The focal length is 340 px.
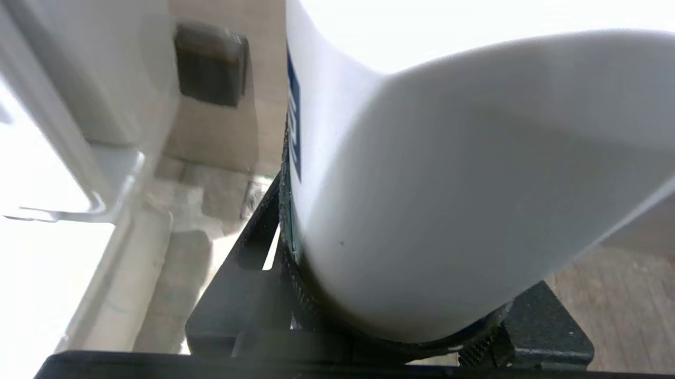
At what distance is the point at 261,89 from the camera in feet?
1.85

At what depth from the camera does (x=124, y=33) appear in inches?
12.21

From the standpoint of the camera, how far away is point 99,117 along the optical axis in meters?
0.31

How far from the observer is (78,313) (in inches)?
12.08

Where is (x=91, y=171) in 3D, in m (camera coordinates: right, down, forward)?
(-0.212, -0.016, 0.290)

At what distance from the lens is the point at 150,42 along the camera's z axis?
37.1 centimetres

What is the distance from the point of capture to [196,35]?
1.626ft

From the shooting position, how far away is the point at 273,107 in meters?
0.60

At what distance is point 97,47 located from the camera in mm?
268

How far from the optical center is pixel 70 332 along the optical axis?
0.989 feet
